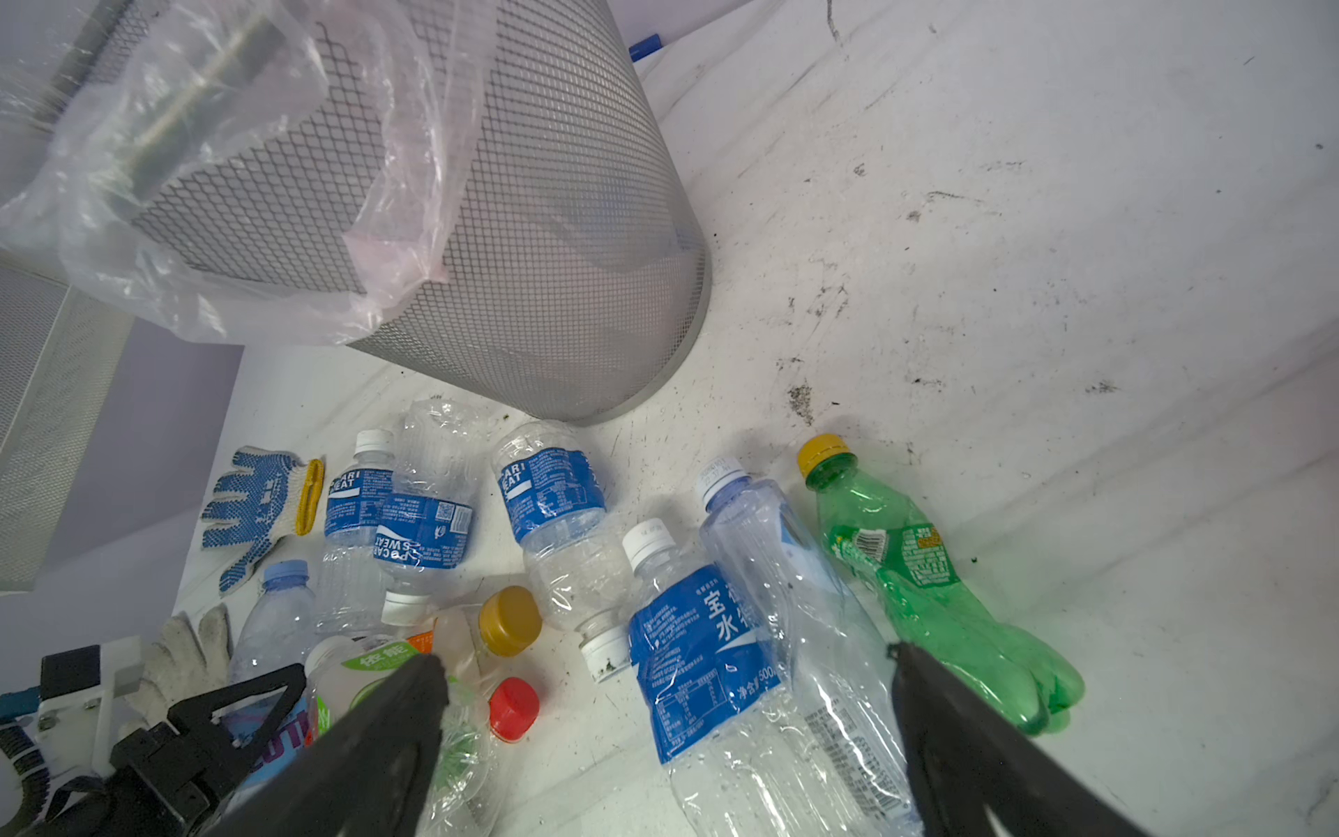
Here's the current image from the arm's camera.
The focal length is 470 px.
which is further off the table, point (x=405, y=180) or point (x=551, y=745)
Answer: point (x=405, y=180)
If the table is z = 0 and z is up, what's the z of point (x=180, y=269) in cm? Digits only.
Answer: 26.2
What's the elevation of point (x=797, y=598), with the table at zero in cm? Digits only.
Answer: 5.2
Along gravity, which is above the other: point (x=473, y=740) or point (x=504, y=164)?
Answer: point (x=504, y=164)
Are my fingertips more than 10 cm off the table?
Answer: Yes
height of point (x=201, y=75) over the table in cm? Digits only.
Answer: 28.2
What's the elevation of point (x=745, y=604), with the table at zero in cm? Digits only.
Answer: 3.5
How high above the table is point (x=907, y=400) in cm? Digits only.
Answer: 0.0
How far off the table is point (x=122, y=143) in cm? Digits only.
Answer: 28.5
